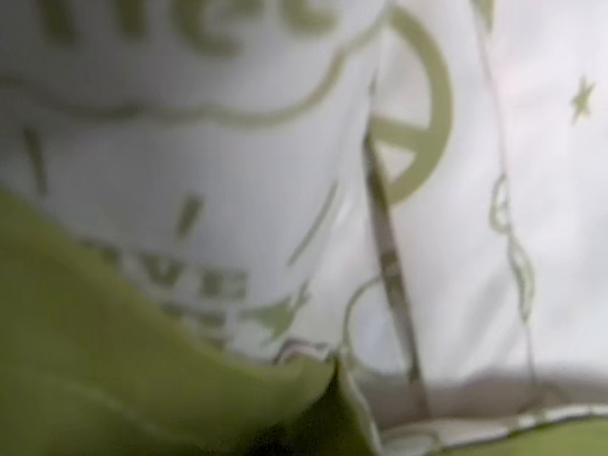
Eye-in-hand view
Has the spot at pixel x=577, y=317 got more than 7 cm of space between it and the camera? Yep.
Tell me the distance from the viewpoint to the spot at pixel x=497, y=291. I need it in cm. 9 cm.
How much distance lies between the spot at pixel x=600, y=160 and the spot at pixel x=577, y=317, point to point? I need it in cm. 3 cm.
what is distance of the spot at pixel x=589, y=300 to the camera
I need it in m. 0.09 m.
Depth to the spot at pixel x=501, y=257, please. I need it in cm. 9 cm.
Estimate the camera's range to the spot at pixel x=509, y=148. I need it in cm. 8 cm.
